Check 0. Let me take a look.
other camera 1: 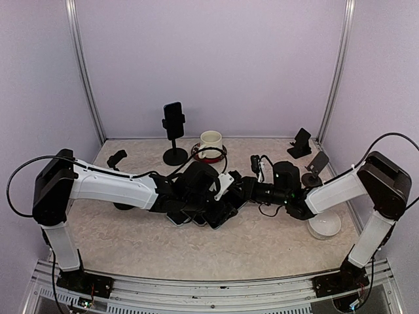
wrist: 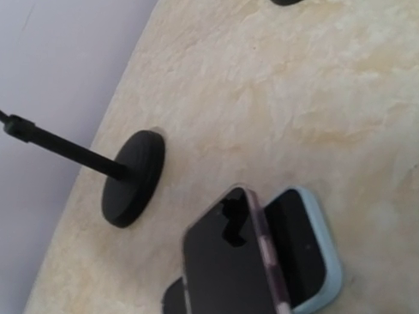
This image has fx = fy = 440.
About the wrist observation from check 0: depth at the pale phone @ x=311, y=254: 224 millimetres
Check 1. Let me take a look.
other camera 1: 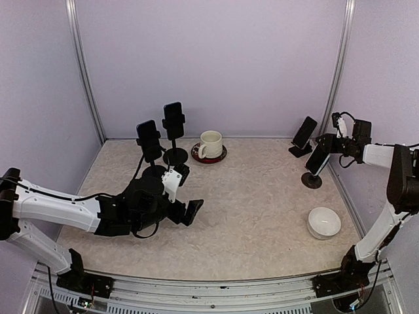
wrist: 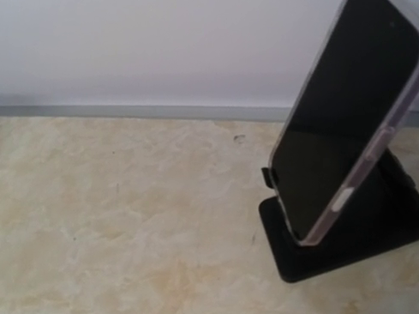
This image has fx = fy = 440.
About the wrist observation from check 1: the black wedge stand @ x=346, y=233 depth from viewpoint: 300 millimetres
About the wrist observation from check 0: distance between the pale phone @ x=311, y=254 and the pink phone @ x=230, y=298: 54 millimetres
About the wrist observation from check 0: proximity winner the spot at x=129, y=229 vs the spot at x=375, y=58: The spot at x=375, y=58
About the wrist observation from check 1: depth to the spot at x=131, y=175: 398 millimetres
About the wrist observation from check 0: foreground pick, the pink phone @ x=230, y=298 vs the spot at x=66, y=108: The pink phone @ x=230, y=298
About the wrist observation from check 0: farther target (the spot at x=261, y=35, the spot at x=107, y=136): The spot at x=107, y=136
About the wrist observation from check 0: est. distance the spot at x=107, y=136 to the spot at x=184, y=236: 373 millimetres
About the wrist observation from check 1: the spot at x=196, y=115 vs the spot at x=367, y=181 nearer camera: The spot at x=367, y=181
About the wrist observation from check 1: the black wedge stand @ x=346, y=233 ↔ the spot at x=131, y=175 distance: 199 millimetres
